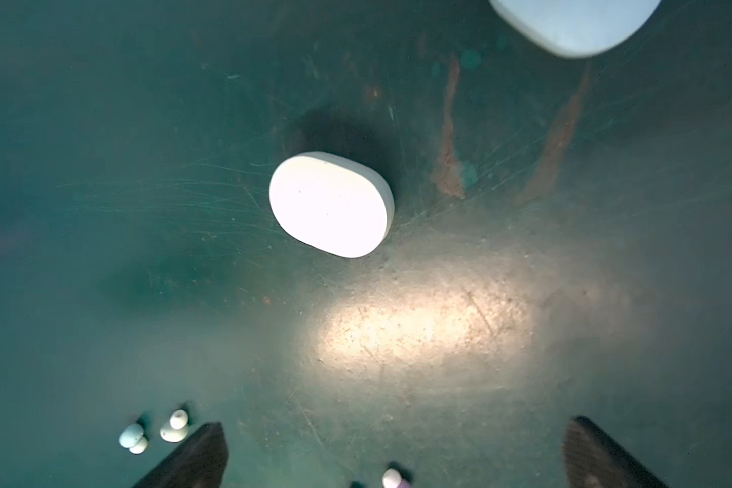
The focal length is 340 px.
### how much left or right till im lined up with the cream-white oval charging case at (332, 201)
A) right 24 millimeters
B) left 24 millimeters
B

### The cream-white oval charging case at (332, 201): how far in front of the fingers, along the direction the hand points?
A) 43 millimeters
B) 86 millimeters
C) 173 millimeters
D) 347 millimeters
B

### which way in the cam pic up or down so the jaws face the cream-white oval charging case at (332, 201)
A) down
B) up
B

